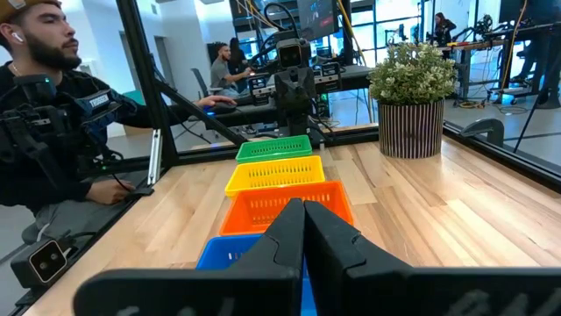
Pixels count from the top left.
### Tell me how far into the scene the surface at (378, 267) sits, measured from the camera.
0.060 metres

### Between the surface at (126, 235) and the surface at (549, 229), which is at greater depth?
The surface at (126, 235)

### Could you estimate how far the surface at (530, 158) is from the camera?
0.496 metres

### What is the Euclidean distance between the surface at (346, 138) and the surface at (549, 229)?
0.439 metres

